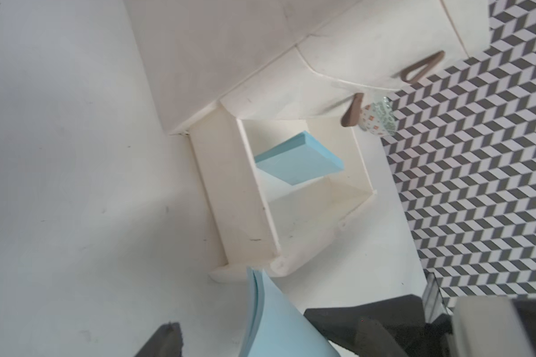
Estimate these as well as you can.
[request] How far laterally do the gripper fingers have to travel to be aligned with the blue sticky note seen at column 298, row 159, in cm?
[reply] 4.6 cm to the right
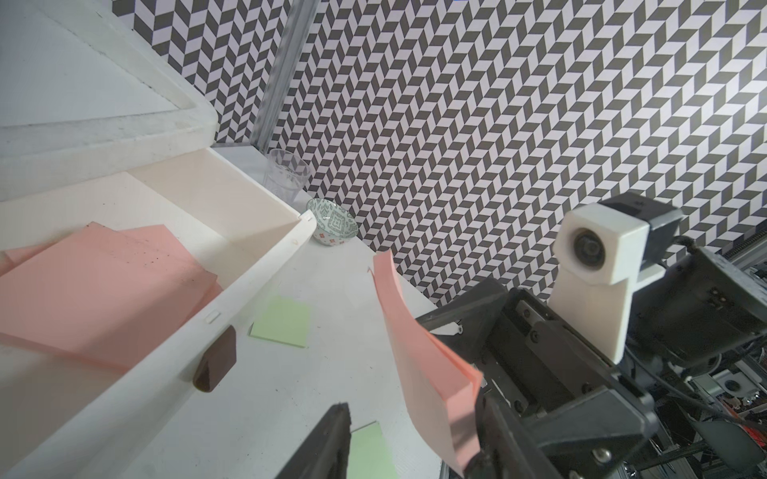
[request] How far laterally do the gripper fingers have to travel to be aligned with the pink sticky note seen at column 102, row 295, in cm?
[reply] 18.4 cm to the left
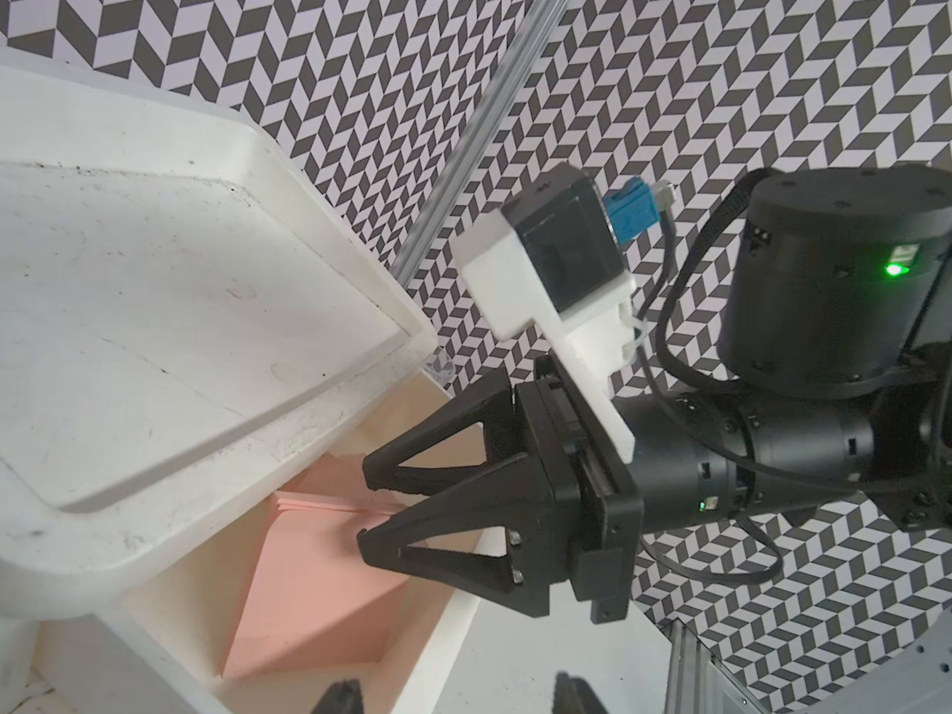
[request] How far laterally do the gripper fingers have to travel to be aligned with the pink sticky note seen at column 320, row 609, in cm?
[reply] 5.8 cm to the left
